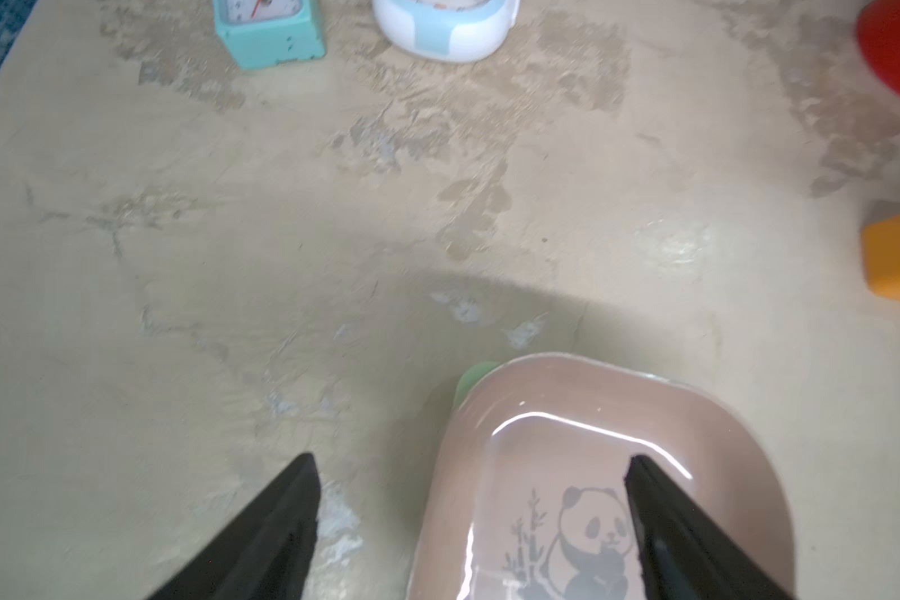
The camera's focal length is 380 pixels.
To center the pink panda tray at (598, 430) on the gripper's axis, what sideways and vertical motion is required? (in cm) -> 6.5 right, 8.0 down
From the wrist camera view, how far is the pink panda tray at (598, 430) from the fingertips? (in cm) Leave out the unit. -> 13.0
